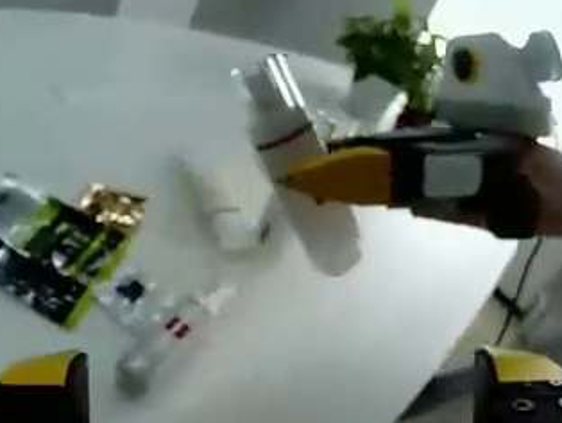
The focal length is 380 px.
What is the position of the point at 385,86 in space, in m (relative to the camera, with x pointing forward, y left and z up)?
(1.007, -0.299, 0.348)

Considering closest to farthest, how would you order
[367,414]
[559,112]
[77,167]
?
[367,414] → [77,167] → [559,112]

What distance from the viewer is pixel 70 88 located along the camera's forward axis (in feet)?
1.68

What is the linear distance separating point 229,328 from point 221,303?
2.4 cm

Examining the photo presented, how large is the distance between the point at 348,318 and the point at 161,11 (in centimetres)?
287.5

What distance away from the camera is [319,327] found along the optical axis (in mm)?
351

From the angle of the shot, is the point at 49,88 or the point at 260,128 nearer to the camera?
the point at 260,128

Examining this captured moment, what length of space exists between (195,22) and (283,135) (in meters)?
3.65

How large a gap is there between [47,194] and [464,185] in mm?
359

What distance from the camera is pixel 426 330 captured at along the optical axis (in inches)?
16.12

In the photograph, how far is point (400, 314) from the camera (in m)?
0.41

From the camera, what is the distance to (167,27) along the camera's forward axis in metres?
1.05

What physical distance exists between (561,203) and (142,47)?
2.880 feet

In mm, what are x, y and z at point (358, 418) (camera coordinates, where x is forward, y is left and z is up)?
(282, -66, -174)

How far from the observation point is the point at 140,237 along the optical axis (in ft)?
1.13

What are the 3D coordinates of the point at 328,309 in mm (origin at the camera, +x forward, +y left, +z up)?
(378, -49, -100)

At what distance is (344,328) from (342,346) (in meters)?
0.02

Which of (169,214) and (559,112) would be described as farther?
(559,112)

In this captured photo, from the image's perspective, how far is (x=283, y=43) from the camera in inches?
112.54

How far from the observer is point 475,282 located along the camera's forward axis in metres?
0.55

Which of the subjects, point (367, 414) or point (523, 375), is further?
point (367, 414)

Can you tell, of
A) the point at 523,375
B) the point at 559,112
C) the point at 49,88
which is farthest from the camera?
the point at 559,112

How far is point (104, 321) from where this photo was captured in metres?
0.26
